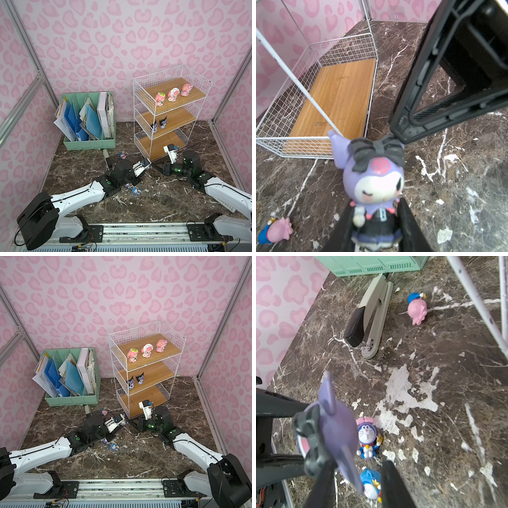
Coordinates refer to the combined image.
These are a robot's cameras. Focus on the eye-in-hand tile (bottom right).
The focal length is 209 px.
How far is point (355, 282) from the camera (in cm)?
53.8
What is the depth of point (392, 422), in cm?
29.2
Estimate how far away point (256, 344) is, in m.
0.687
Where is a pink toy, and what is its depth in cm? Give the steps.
Pixel: (416, 312)
Opposite edges: (417, 292), (417, 325)
Apparent size = 325 - 292 = 33 px
Real size ≈ 5.1 cm
Distance = focal length * real size / apparent size = 209 * 5.1 / 33 = 32.3 cm
